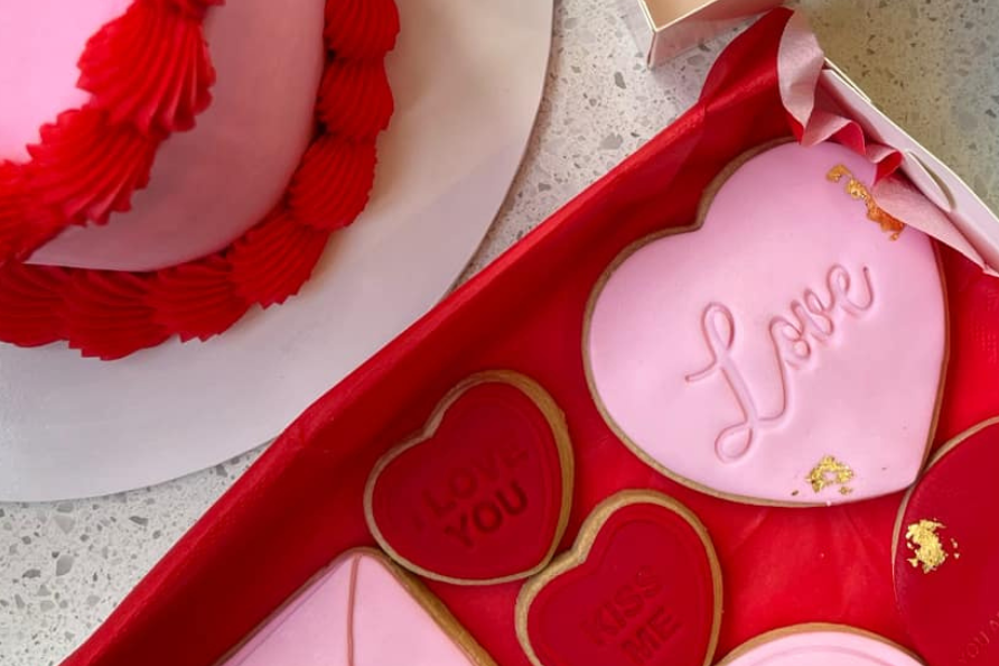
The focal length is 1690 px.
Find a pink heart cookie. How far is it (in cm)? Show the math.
Position in the image: (776, 340)
Edge pixels: (614, 427), (933, 249)
Size in pixels = √((933 - 614)² + (427 - 249)²) = 365 px
Physical size ≈ 8.0 cm
Distance from the camera = focal length · physical size / size in pixels = 1690 · 8.0 / 365 = 37.0 cm
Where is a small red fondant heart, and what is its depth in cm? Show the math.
Position in the image: (477, 483)
Edge pixels: (407, 566), (552, 401)
Size in pixels = √((552 - 407)² + (566 - 401)²) = 220 px
Physical size ≈ 4.8 cm
Distance from the camera = focal length · physical size / size in pixels = 1690 · 4.8 / 220 = 36.9 cm
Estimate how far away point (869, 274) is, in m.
0.368
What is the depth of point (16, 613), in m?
0.383
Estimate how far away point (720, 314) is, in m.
0.366
